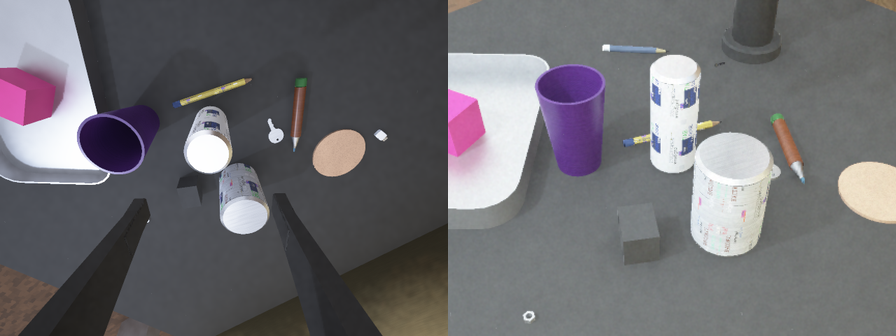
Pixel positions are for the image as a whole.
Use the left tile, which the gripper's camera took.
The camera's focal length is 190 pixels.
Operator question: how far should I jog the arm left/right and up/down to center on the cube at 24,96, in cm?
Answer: The move is 24.3 cm left and 4.9 cm up.
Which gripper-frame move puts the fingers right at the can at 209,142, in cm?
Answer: That's 0.5 cm left, 1.3 cm up and 8.6 cm forward.
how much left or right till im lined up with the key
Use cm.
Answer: Something like 10.2 cm right.
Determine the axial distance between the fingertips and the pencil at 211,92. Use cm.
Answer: About 21.1 cm, forward only.
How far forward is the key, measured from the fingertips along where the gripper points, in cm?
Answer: It's 21.8 cm.
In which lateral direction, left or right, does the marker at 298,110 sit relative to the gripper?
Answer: I'm going with right.
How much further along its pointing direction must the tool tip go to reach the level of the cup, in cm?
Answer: About 17.0 cm along the axis.
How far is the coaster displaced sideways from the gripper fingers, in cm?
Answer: I'd say 22.6 cm right.
